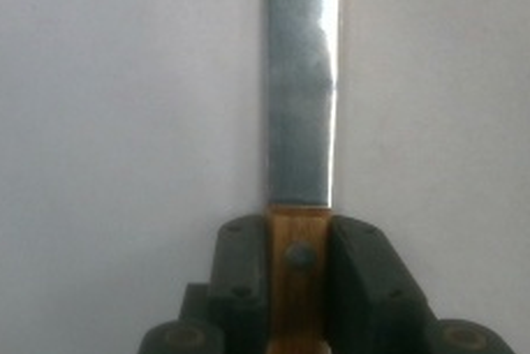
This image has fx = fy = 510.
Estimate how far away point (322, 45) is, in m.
0.088
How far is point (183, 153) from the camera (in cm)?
10.6
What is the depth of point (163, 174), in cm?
10.7
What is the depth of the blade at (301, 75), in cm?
9.1
